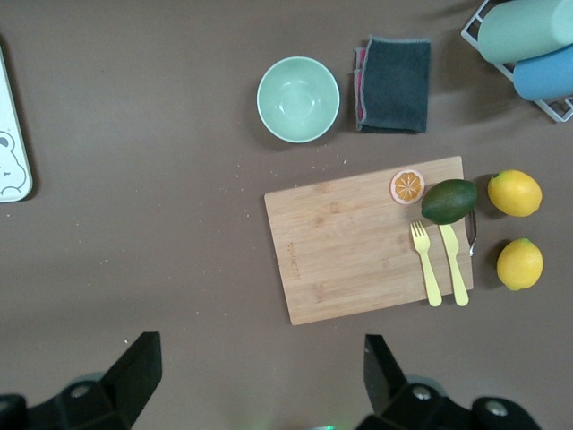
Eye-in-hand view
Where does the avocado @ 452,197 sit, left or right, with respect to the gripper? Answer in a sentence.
The side of the gripper that the avocado @ 452,197 is on is the right.
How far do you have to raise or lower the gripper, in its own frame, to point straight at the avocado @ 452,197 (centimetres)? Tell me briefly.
Go 4.7 centimetres up.
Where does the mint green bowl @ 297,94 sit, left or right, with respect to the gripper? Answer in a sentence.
The side of the gripper that the mint green bowl @ 297,94 is on is the right.
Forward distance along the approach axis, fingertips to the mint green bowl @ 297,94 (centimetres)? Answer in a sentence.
In the gripper's forward direction, the gap from the tips to the mint green bowl @ 297,94 measures 39.5 centimetres.
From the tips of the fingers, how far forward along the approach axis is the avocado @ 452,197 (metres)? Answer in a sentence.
In the gripper's forward direction, the gap from the tips to the avocado @ 452,197 measures 0.354 metres.
